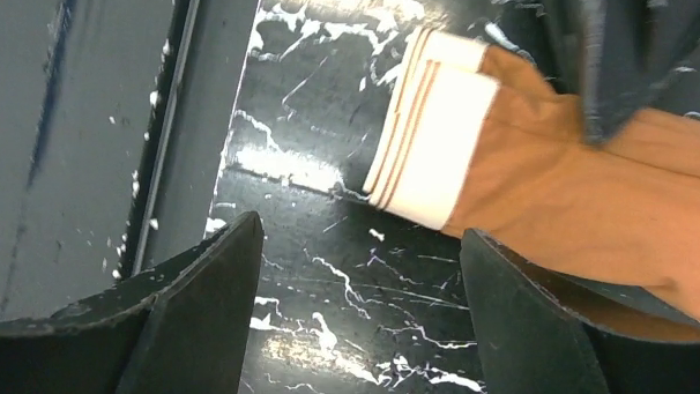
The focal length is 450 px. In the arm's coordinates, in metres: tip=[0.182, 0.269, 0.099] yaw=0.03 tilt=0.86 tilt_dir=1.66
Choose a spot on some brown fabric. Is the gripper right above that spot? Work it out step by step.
Brown fabric: pixel (627, 212)
Where the gripper would land: (371, 215)
Gap right in the image ≈ 0.123 m
Gap up in the image ≈ 0.002 m
Image right, in the arm's axes = (cos(yaw), sin(yaw)) = (cos(0.03), sin(0.03)) = (1.000, 0.030)
Image up, in the arm's axes = (-sin(yaw), cos(yaw)) = (-0.030, 1.000)
Move = gap right × image right + gap up × image up = 0.123 × (1.000, 0.030) + 0.002 × (-0.030, 1.000) = (0.123, 0.006) m
New position = tip + move = (0.182, 0.269) + (0.123, 0.006) = (0.305, 0.275) m
Length of the move = √(0.123² + 0.006²) = 0.123 m
Lined up (within 0.02 m)? 0.123 ≥ 0.02, so no
